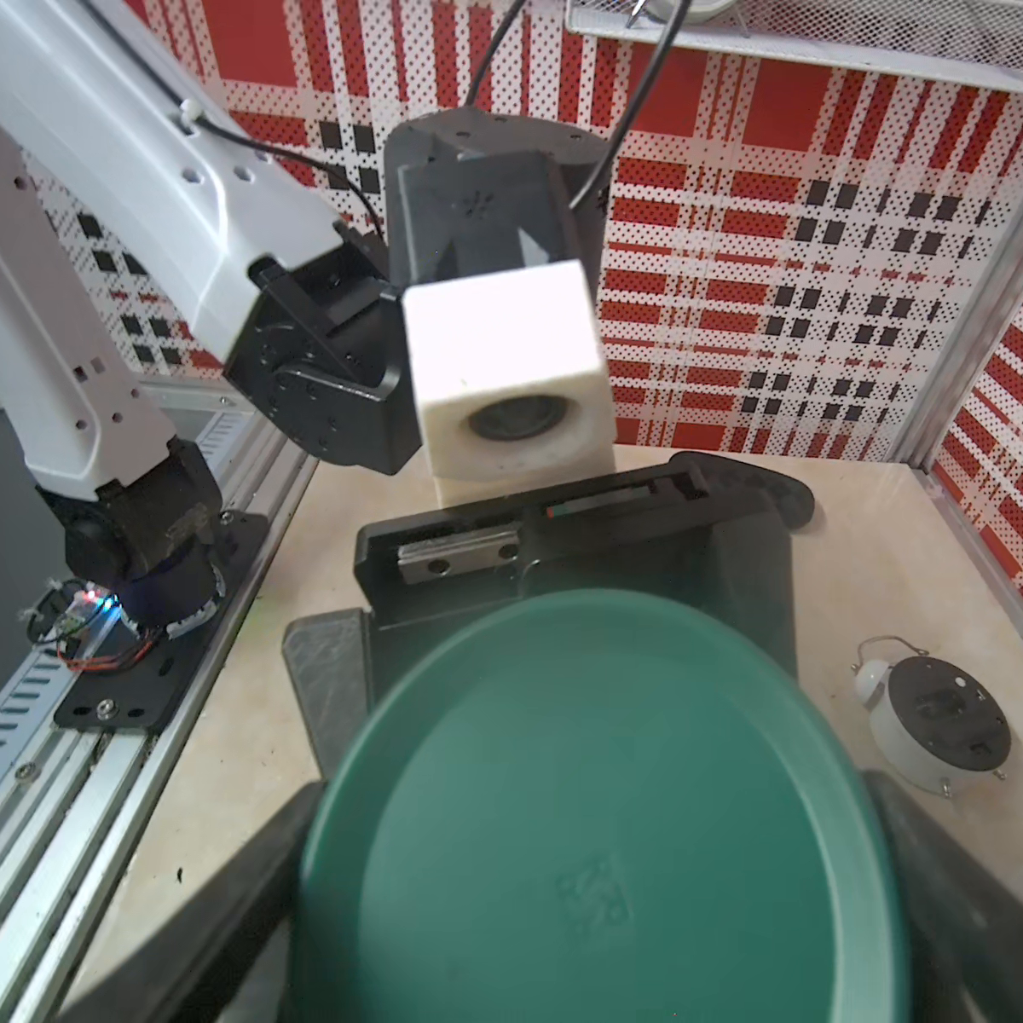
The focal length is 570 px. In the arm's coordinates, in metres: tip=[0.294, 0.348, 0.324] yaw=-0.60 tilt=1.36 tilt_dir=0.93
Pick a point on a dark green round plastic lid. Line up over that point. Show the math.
Dark green round plastic lid: pixel (623, 758)
Going straight down, the gripper lands at: (590, 830)
Offset right in the picture ≈ 0.000 m
Offset up in the picture ≈ -0.002 m
Picture right, in the arm's axes = (cos(yaw), sin(yaw)) = (cos(-0.60), sin(-0.60)) = (0.825, -0.565)
Picture up, in the arm's axes = (-sin(yaw), cos(yaw)) = (0.565, 0.825)
Move = offset right × picture right + offset up × picture up = 0.000 × (0.825, -0.565) + (-0.002) × (0.565, 0.825) = (-0.001, -0.002) m
Target = tip + move = (0.294, 0.348) + (-0.001, -0.002) = (0.293, 0.346) m
Distance to move = √((-0.001)² + (-0.002)²) = 0.002 m
Lined up already (within 0.02 m)? 0.002 < 0.02, so yes
